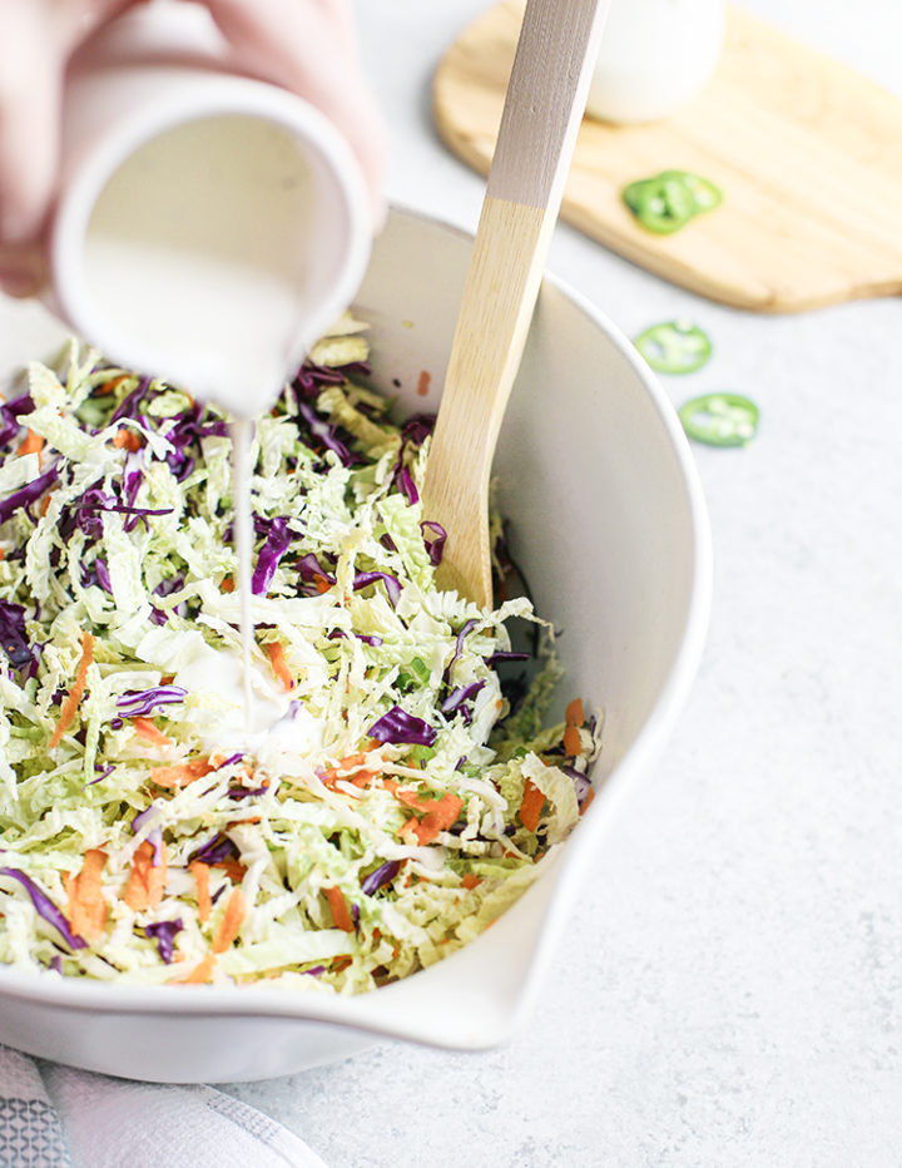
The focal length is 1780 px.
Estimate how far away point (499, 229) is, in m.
0.529
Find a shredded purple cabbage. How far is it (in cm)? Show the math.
Location: (271, 557)
Edges: (256, 595), (285, 519)
Size in pixels = sqrt((285 - 256)**2 + (595 - 519)**2) = 81 px
Actual size ~ 2.6 cm
Distance = focal length * actual size / size in pixels = 1780 * 2.6 / 81 = 57.1 cm
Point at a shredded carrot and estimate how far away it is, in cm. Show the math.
Location: (74, 691)
Edges: (51, 748), (90, 634)
Size in pixels = sqrt((90 - 51)**2 + (748 - 634)**2) = 120 px
Actual size ~ 3.5 cm
Distance = focal length * actual size / size in pixels = 1780 * 3.5 / 120 = 51.9 cm
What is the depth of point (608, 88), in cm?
75.7
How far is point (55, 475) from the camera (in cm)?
57.0
